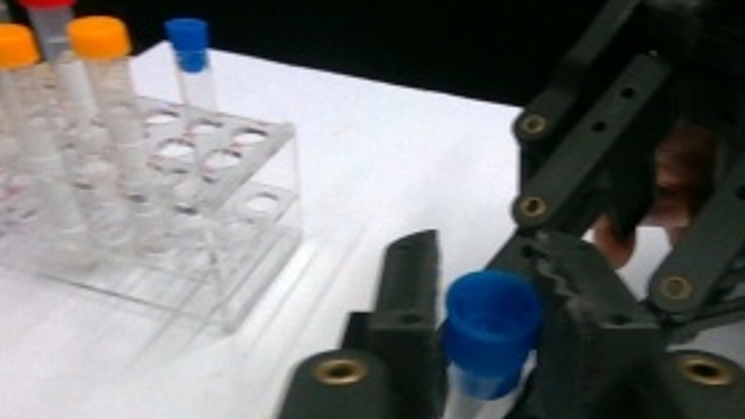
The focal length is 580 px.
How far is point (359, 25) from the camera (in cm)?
98.0
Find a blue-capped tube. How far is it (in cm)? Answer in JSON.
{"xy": [492, 321], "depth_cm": 10.0}
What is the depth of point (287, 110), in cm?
45.0
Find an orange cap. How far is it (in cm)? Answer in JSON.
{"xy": [1, 41], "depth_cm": 21.7}
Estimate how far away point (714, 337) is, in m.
0.301
